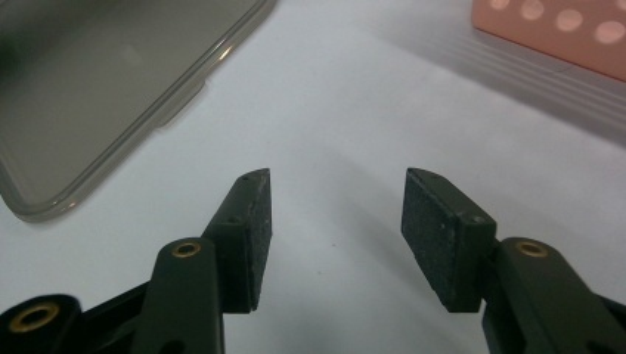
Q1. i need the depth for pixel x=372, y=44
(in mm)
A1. 184

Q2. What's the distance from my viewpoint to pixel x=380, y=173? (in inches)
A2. 5.9

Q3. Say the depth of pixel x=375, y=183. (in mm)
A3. 149

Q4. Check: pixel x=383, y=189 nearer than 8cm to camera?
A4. no

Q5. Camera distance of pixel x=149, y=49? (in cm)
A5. 23.4

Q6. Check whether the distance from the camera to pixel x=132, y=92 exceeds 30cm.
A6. no

